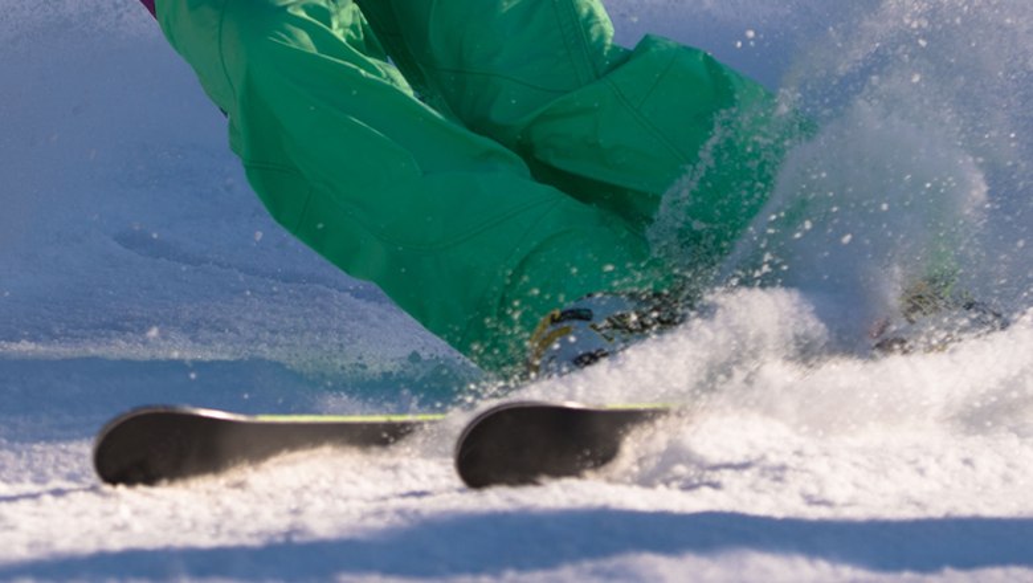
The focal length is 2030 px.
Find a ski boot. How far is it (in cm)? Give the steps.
Pixel: (597, 330)
Edge pixels: (527, 358), (678, 301)
Span in the image = sqrt((678 - 527)^2 + (358 - 301)^2) = 161 px
Actual span: about 21.4 cm
Depth = focal length * actual span / span in the image = 2030 * 21.4 / 161 = 269.8 cm
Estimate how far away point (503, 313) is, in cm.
270.0
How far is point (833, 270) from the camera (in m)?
2.808
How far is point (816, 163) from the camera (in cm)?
285.9
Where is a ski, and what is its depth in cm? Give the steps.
Pixel: (225, 440)
Edge pixels: (93, 451), (440, 416)
Span in the image = sqrt((440 - 93)^2 + (451 - 416)^2) = 349 px
Actual span: about 37.8 cm
Depth = focal length * actual span / span in the image = 2030 * 37.8 / 349 = 219.9 cm
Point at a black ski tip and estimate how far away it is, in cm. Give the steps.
Pixel: (543, 441)
Edge pixels: (456, 457), (668, 412)
Span in the image = sqrt((668 - 456)^2 + (457 - 412)^2) = 217 px
Actual span: about 23.4 cm
Depth = focal length * actual span / span in the image = 2030 * 23.4 / 217 = 218.9 cm
